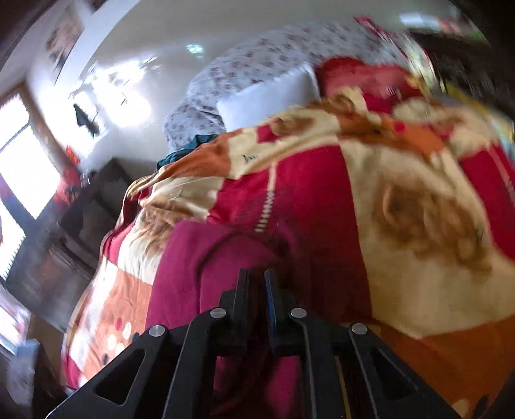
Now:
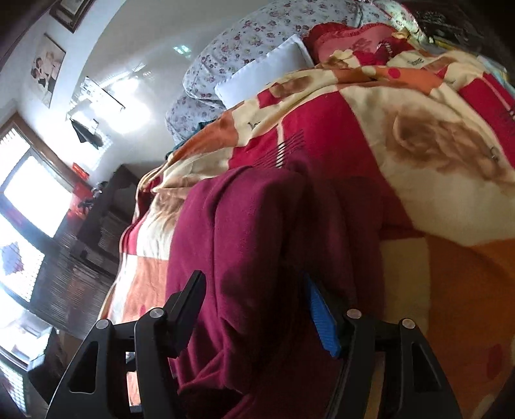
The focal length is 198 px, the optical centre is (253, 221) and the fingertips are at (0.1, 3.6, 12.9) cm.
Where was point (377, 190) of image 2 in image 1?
[351, 273]
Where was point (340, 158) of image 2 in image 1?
[325, 226]
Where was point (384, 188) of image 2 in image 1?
[358, 268]
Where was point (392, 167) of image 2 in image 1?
[372, 244]
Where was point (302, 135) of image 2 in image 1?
[293, 189]
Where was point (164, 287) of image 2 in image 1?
[142, 309]
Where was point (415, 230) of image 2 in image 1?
[373, 319]
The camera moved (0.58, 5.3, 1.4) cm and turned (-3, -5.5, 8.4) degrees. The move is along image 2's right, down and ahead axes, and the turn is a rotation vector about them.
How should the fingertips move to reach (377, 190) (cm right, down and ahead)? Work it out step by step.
Match in image 1: (351, 273)
Lens distortion: too large to triangulate
Depth by eye ≈ 14.0 cm
Right of the camera ≈ 10.3 cm
Down from the camera ≈ -2.6 cm
Offset = (right, down, depth) − fingertips = (10.3, -2.6, 14.0) − (0.1, 3.6, 12.9) = (10.2, -6.2, 1.1) cm
Is that point where the fingertips would close? no
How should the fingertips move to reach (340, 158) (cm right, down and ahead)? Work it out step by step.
Match in image 1: (325, 226)
Lens distortion: too large to triangulate
Depth by eye ≈ 20.9 cm
Right of the camera ≈ 10.2 cm
Down from the camera ≈ -7.4 cm
Offset = (right, down, depth) − fingertips = (10.2, -7.4, 20.9) − (0.1, 3.6, 12.9) = (10.1, -11.0, 8.0) cm
Is that point where the fingertips would close? no
